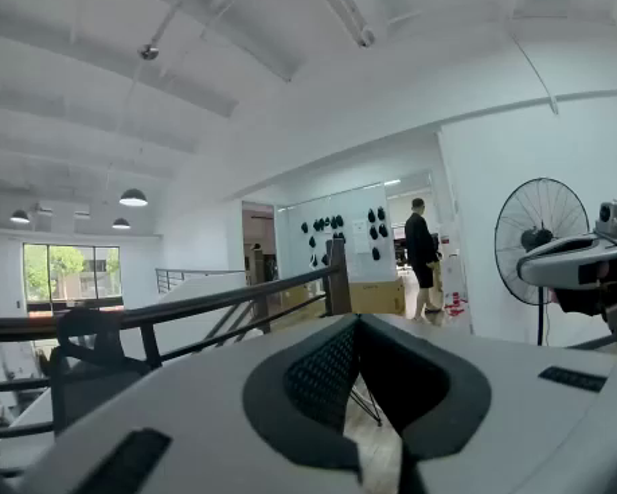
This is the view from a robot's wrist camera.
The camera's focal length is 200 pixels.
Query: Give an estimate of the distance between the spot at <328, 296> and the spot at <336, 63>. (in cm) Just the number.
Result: 257.1
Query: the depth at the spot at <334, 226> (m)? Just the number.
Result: 4.125
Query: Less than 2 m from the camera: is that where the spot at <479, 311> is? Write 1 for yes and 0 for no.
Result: 1
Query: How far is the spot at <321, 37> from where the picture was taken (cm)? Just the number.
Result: 162.0
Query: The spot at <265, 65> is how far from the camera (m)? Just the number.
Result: 1.922
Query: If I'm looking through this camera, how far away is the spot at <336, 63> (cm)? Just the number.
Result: 177.1
